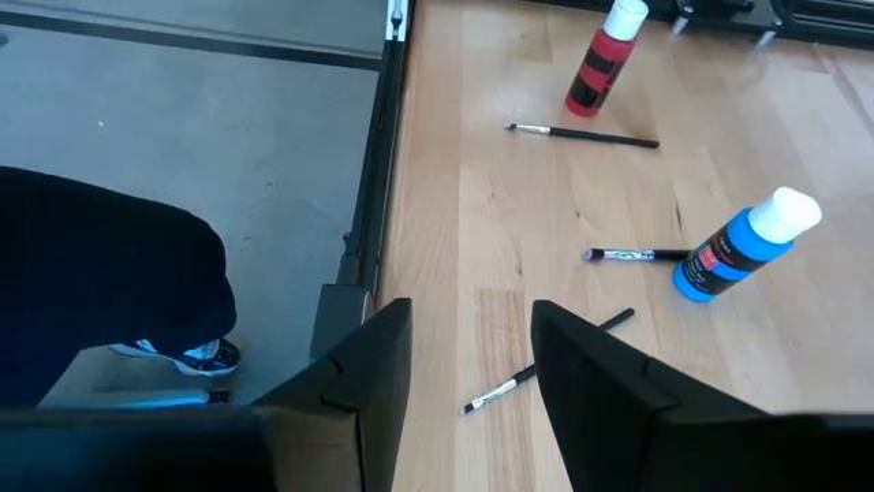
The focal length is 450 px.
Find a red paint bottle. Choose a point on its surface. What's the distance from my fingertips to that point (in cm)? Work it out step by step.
Where the fingertips would meet: at (478, 318), depth: about 10.9 cm
Red paint bottle: at (611, 47), depth: about 35.3 cm
Forward = object depth - fingertip depth = 35.3 - 10.9 = 24.4 cm
Right of the fingertips: about 13.0 cm
Down from the fingertips: about -17.5 cm
Total distance = sqrt(forward^2 + right^2 + down^2) = sqrt(24.4^2 + 13.0^2 + (-17.5)^2) = 32.7 cm
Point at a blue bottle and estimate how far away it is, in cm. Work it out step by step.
Pixel: (754, 239)
Opposite edges: (676, 286), (813, 200)
Span in the image = sqrt((813 - 676)^2 + (286 - 200)^2) = 162 px
Actual span: about 10.0 cm
Depth = focal length * actual span / span in the image = 450 * 10.0 / 162 = 27.8 cm
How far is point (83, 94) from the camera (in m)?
1.448
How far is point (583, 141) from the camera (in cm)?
39.8
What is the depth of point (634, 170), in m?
0.387
